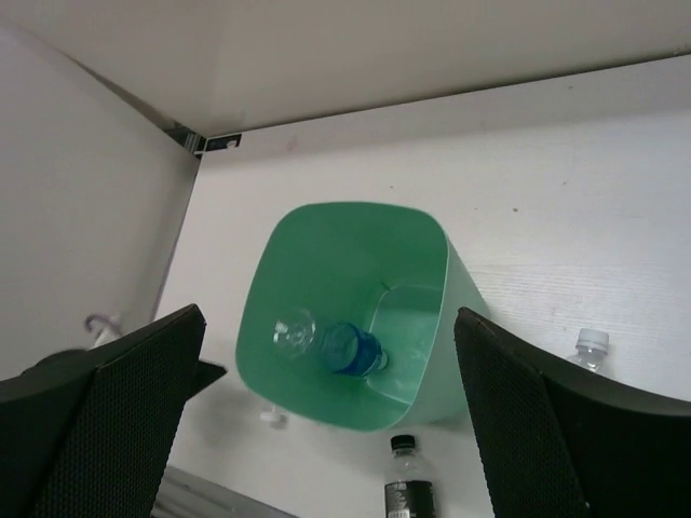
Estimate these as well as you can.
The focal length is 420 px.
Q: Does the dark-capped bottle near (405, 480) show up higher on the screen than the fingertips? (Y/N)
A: N
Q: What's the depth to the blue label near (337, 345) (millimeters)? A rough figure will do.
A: 504 mm
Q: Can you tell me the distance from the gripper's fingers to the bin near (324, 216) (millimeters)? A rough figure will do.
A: 316 mm
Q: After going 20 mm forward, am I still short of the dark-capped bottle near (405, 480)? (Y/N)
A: Y
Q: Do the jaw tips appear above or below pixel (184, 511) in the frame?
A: above
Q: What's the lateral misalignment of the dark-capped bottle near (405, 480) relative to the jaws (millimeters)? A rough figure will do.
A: right by 78 mm
